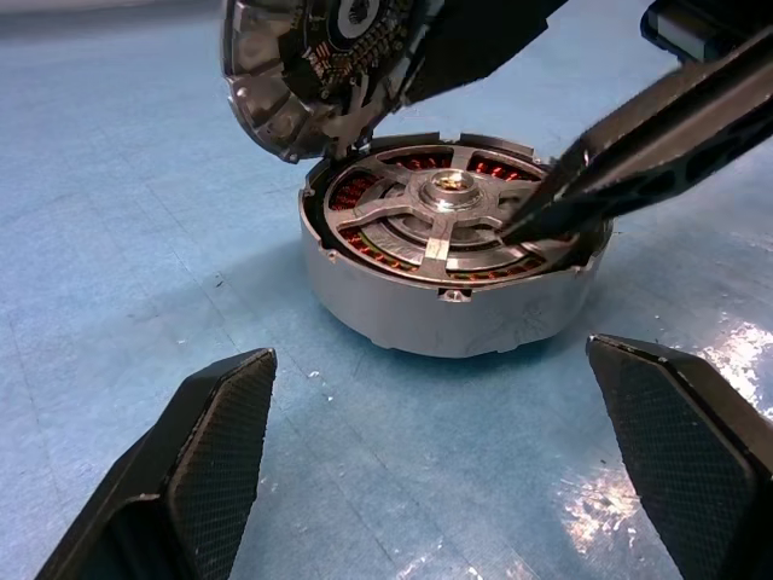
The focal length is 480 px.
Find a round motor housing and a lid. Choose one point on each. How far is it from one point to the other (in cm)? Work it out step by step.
Round motor housing: pixel (414, 262), depth ~ 12.3 cm
Lid: pixel (318, 69), depth ~ 12.7 cm
Gap in the image plane ~ 5.9 cm
Depth gap = 12.7 - 12.3 = 0.4 cm
Straight-line distance = sqrt(gap in the image plane**2 + depth gap**2) = sqrt(5.9**2 + 0.4**2) = 5.9 cm
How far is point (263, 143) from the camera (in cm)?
13.2
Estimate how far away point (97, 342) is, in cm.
13.8
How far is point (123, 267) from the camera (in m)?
0.164
